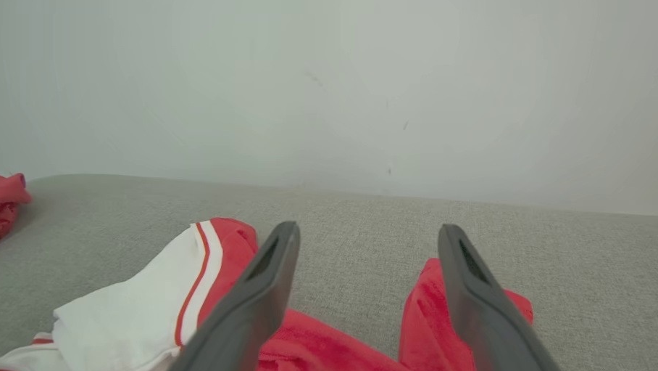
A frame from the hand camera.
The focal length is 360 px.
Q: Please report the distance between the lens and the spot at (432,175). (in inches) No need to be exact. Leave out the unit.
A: 26
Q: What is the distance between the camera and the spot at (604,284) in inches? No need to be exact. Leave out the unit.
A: 10
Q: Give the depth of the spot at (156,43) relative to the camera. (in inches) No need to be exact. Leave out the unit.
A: 26
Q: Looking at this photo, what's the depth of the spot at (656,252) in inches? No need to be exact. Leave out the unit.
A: 11
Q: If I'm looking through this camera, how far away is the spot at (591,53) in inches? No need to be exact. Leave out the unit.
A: 18
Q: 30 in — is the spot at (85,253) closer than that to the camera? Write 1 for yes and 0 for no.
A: 1
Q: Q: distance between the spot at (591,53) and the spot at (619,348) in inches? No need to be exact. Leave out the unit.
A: 17
